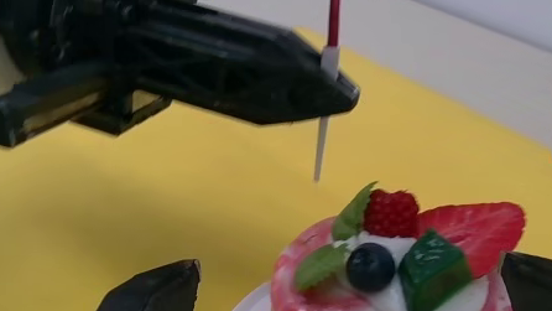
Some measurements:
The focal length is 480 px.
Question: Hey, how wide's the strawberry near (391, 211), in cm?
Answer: 1.7 cm

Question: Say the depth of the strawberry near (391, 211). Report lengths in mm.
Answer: 151 mm

